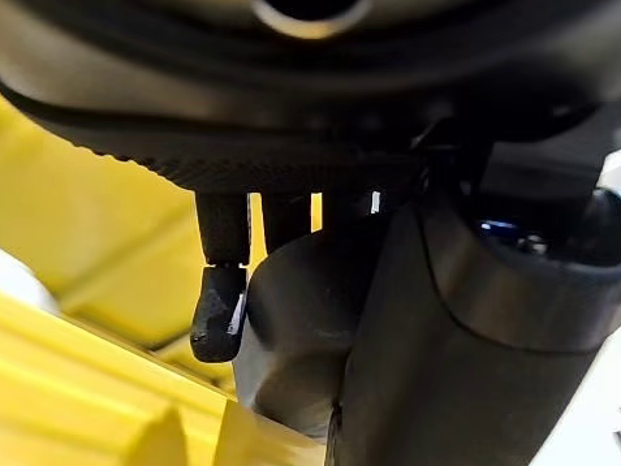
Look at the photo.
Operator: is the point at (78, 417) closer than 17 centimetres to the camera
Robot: Yes.
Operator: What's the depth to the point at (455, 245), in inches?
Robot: Depth: 2.4 inches.
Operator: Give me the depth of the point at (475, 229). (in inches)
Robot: About 2.3 inches.
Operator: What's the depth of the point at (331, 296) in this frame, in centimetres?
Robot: It's roughly 9.3 centimetres from the lens.
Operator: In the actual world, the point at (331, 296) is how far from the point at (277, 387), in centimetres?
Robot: 3.2 centimetres
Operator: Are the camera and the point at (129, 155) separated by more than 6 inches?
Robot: No.
